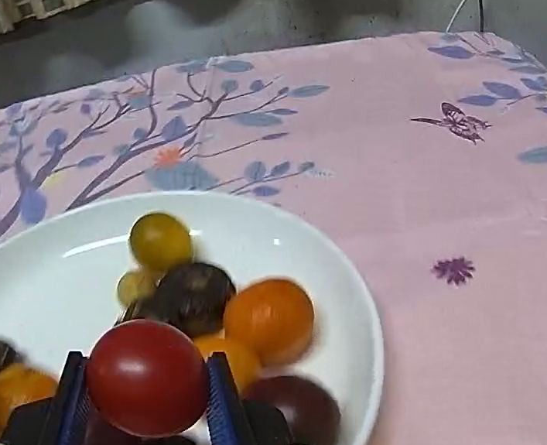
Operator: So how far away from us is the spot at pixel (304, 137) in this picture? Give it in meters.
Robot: Around 0.416 meters.
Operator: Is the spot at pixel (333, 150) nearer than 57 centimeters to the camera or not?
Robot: Yep.
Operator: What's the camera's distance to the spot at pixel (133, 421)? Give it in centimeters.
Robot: About 10.2 centimeters from the camera.
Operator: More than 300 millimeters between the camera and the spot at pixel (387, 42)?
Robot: Yep.
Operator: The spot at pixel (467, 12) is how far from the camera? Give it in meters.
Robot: 0.946 meters.
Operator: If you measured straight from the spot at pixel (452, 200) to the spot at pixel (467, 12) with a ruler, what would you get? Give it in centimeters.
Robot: Approximately 84.0 centimeters.
